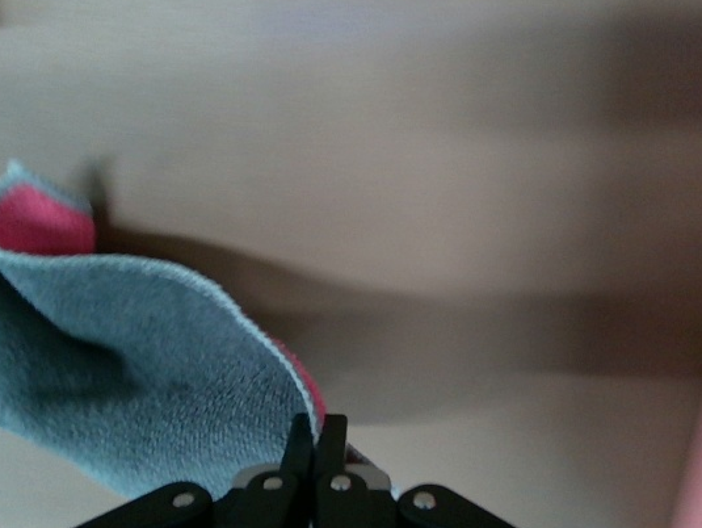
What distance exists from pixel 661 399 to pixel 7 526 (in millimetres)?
390

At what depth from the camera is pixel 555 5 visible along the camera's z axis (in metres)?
0.154

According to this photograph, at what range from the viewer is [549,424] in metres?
0.225

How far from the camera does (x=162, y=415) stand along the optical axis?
0.700 feet

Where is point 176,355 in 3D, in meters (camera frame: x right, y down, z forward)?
(-0.071, 0.037, 0.207)

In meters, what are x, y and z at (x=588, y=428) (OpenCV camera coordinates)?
(0.105, 0.073, 0.222)

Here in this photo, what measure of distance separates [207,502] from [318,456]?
32mm

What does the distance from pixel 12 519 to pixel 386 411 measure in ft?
0.879

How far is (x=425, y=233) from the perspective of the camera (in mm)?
194

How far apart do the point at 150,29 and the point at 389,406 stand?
0.181 m

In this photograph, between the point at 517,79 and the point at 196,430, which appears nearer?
the point at 517,79

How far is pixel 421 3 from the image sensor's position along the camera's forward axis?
0.159 m

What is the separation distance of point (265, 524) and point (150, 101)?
153mm

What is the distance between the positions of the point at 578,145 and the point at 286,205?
0.107m

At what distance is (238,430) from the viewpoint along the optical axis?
205mm

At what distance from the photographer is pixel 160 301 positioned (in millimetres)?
195

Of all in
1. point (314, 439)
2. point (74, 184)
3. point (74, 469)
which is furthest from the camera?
point (74, 469)

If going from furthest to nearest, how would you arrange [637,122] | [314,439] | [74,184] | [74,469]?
[74,469], [74,184], [637,122], [314,439]

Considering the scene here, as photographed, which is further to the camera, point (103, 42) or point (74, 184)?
point (74, 184)

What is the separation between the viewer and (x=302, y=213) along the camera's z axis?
0.650 ft

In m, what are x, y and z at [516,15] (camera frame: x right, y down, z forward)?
(0.052, -0.078, 0.156)

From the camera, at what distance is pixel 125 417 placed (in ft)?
0.703

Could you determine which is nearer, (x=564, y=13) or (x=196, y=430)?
(x=564, y=13)
